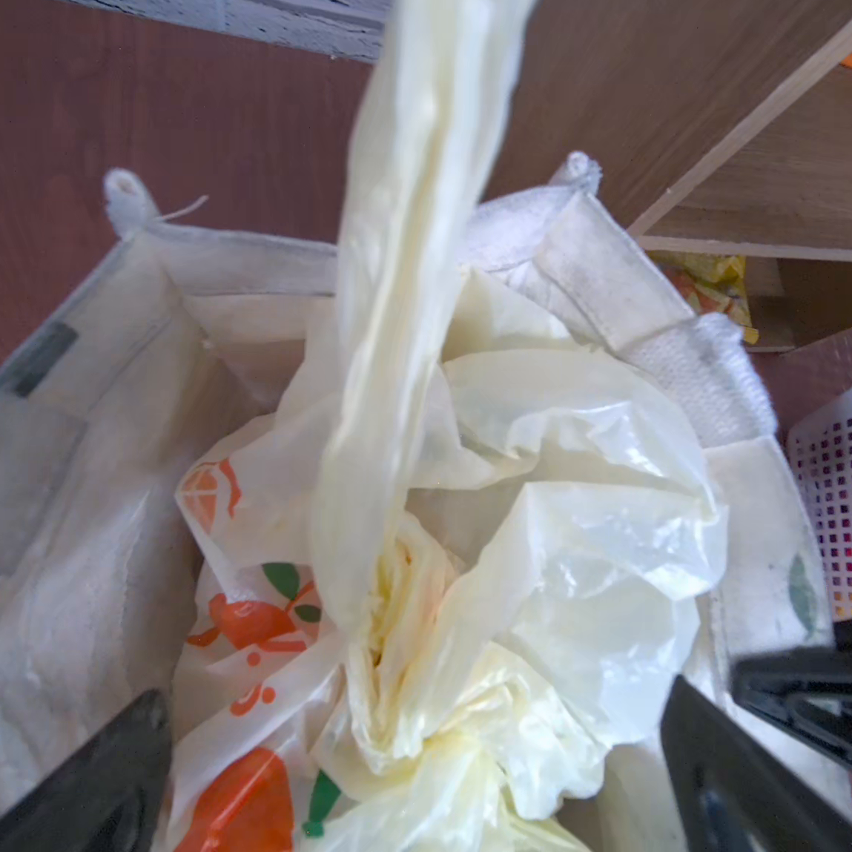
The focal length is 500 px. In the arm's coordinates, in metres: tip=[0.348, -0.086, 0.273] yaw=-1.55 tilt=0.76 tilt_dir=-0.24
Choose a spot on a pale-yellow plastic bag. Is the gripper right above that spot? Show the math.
Pale-yellow plastic bag: at (552, 517)
Spot straight below the gripper: (385, 682)
Gap right in the image ≈ 0.039 m
Gap up in the image ≈ 0.036 m
Image right, in the arm's axes = (cos(yaw), sin(yaw)) = (cos(-1.55), sin(-1.55)) = (0.021, -1.000)
Image up, in the arm's axes = (-sin(yaw), cos(yaw)) = (1.000, 0.021)
Move = gap right × image right + gap up × image up = 0.039 × (0.021, -1.000) + 0.036 × (1.000, 0.021) = (0.037, -0.038) m
Target = tip + move = (0.348, -0.086) + (0.037, -0.038) = (0.385, -0.124) m
Distance to move = √(0.037² + (-0.038)²) = 0.053 m
Lined up (within 0.02 m)? 0.053 ≥ 0.02, so no
